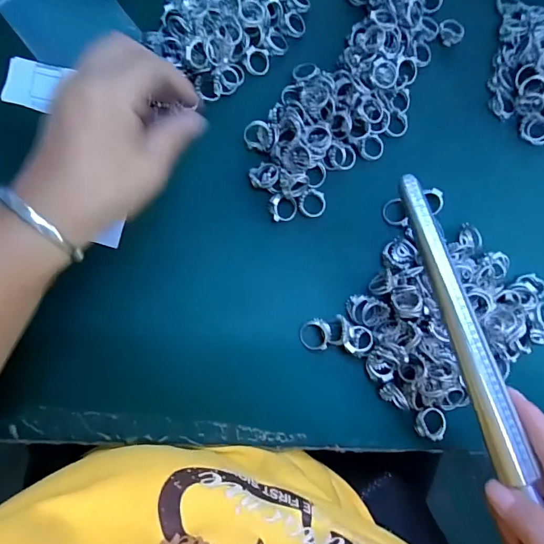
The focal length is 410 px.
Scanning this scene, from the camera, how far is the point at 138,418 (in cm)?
29.4

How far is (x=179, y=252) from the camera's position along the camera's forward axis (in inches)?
12.87

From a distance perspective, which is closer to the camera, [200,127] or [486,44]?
[200,127]

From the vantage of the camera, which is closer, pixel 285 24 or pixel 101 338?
pixel 101 338

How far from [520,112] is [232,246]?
27.7 centimetres

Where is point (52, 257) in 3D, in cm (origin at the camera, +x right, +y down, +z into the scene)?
(-11.9, -0.8, 22.4)

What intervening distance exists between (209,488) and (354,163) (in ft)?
0.85

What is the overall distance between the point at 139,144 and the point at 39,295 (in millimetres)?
108

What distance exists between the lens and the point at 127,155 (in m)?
0.22

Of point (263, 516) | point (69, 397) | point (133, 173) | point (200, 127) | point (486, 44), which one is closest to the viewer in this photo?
point (263, 516)

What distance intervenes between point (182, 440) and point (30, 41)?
0.32 m

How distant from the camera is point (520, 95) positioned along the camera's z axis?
1.172 ft

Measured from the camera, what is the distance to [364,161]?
13.27 inches

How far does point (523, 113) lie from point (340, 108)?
0.17 m

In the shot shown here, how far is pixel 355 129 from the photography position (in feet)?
1.12

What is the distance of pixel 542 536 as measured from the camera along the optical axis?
0.706 ft

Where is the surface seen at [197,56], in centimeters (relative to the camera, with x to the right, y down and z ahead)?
(-5.7, -16.6, 31.8)

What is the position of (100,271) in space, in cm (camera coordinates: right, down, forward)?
(-12.8, -0.1, 30.7)

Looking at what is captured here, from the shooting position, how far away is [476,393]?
23.7cm

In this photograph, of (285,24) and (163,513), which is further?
(285,24)

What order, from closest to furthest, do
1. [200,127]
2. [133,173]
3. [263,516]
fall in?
[263,516]
[133,173]
[200,127]

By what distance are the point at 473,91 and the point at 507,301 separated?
190 millimetres

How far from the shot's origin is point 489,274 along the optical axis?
1.061 feet
